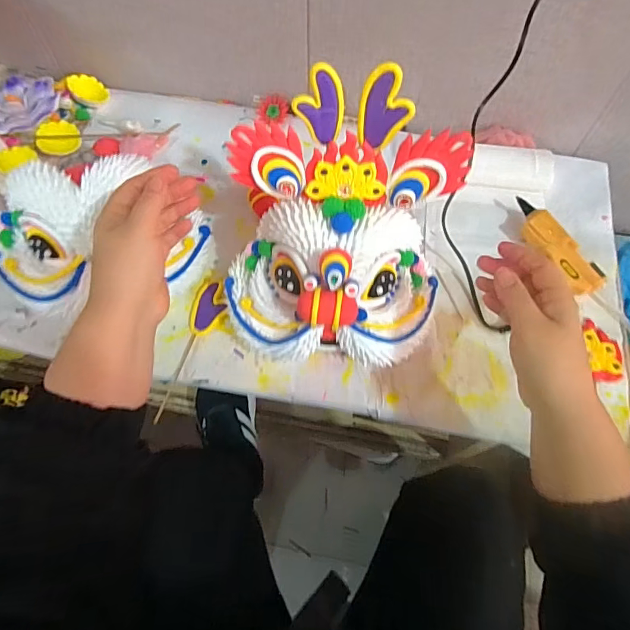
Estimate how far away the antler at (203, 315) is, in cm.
51.7
